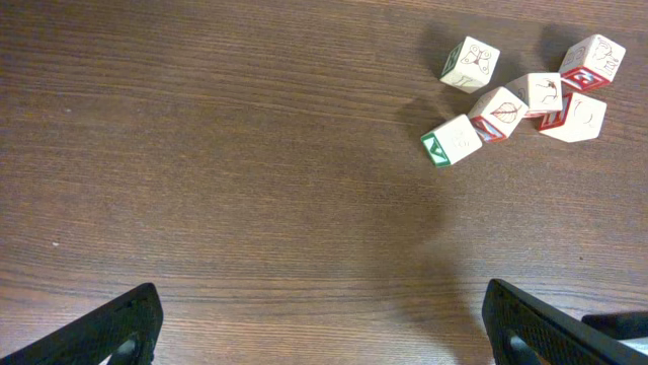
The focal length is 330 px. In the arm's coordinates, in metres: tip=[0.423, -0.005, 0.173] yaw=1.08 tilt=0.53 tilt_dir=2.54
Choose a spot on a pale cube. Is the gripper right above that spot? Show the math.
Pale cube: at (572, 125)
Where the gripper would land: (309, 238)
Gap right in the image: about 0.212 m
Gap up in the image: about 0.094 m
Image right, in the arm's axes = (cos(yaw), sin(yaw)) = (cos(1.08), sin(1.08)) = (0.471, 0.882)
Image up, in the arm's axes = (-sin(yaw), cos(yaw)) = (-0.882, 0.471)
Move = gap right * image right + gap up * image up = 0.212 * (0.471, 0.882) + 0.094 * (-0.882, 0.471) = (0.017, 0.231) m
Target = tip + move = (0.423, -0.005) + (0.017, 0.231) = (0.440, 0.226) m
Length of the move = sqrt(0.017^2 + 0.231^2) = 0.232 m
Lined up (within 0.02 m)? 0.232 >= 0.02, so no
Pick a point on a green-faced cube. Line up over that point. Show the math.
Green-faced cube: at (451, 141)
Where the gripper would land: (309, 238)
Gap right in the image: about 0.109 m
Gap up in the image: about 0.078 m
Image right, in the arm's axes = (cos(yaw), sin(yaw)) = (cos(1.08), sin(1.08)) = (0.471, 0.882)
Image up, in the arm's axes = (-sin(yaw), cos(yaw)) = (-0.882, 0.471)
Move = gap right * image right + gap up * image up = 0.109 * (0.471, 0.882) + 0.078 * (-0.882, 0.471) = (-0.017, 0.133) m
Target = tip + move = (0.423, -0.005) + (-0.017, 0.133) = (0.406, 0.128) m
Length of the move = sqrt((-0.017)^2 + 0.133^2) = 0.134 m
Already lined up (within 0.02 m)? 0.134 >= 0.02, so no
